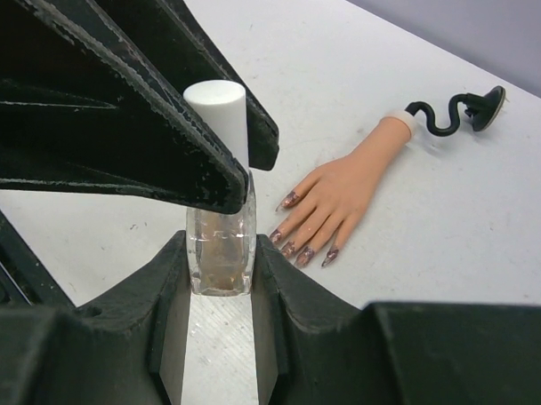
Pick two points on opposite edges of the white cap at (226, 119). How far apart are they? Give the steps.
Physical size ≈ 1.0 cm
Opposite edges: (213, 131), (245, 104)
Size in the image = √((245 − 213)² + (131 − 104)²) = 42 px
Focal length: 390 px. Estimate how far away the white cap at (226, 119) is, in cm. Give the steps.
Depth = focal length × physical size ÷ size in the image = 390 × 1.0 ÷ 42 = 9.3 cm
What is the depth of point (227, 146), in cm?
9.6
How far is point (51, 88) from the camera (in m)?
0.086
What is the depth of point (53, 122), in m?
0.093
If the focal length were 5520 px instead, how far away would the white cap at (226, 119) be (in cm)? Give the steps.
Depth = focal length × physical size ÷ size in the image = 5520 × 1.0 ÷ 42 = 131.4 cm
